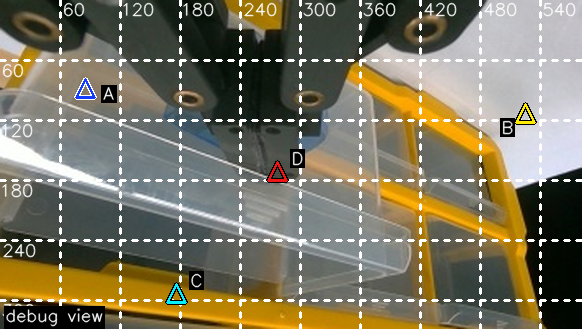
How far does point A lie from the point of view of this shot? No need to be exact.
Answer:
9 centimetres
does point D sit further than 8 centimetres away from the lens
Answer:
yes
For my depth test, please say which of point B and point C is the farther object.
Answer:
point B
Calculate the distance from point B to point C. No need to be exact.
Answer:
36 centimetres
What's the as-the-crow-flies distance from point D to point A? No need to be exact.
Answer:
6 centimetres
